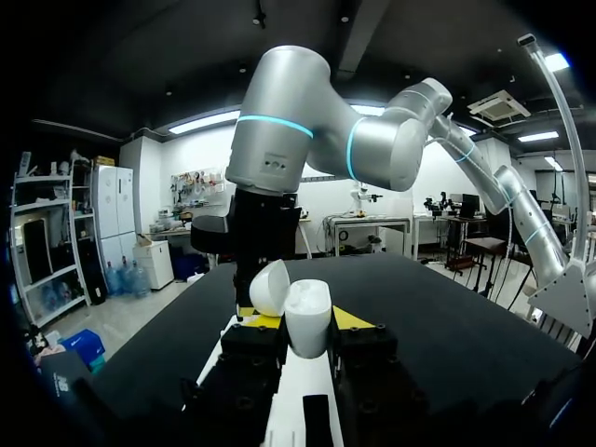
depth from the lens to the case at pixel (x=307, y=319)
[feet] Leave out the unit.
0.3

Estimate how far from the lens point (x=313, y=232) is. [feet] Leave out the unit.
10.2

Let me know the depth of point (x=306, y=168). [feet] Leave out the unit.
9.8

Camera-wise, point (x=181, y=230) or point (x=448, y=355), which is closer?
point (x=448, y=355)

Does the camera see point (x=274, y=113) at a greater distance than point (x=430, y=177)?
no

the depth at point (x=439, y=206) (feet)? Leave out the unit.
8.6

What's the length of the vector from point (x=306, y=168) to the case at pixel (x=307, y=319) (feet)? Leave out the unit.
10.1

